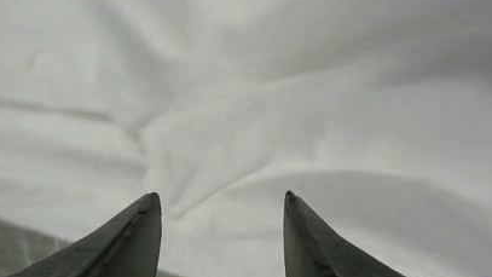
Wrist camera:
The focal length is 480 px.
### Estimate the distance between the camera and the white cloth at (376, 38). Round it. Reply in plain English.
The distance from the camera to the white cloth comes out to 18 centimeters.

### How far laterally do the gripper fingers have to travel to be aligned with the white cloth? Round it. Reply in plain English.
With respect to the gripper tips, the lateral displacement of the white cloth is 6 centimeters to the right.

